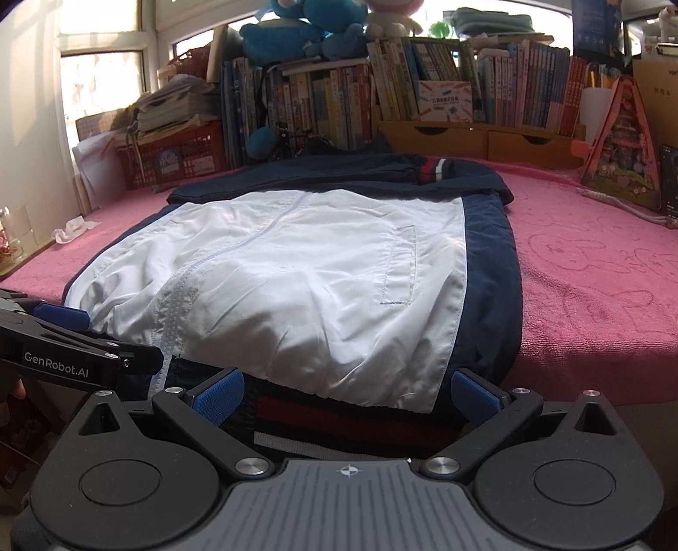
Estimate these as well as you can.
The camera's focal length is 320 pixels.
> Tell me the distance between the camera and the pink bed cover at 602,278.
[1] 133 centimetres
[2] 20 centimetres
[3] 71 centimetres
[4] 38 centimetres
[2] 20 centimetres
> Give me the depth of point 293,420.
[1] 10 centimetres
[2] 17 centimetres
[2] 17 centimetres
> Find the distance between point 110,148 and the pink bed cover at 602,278.
[1] 32 centimetres
[2] 17 centimetres
[3] 108 centimetres
[4] 59 centimetres
[3] 108 centimetres
> Which one is more distant from the lens: point 110,148 or point 409,282?
[1] point 409,282
[2] point 110,148
[2] point 110,148
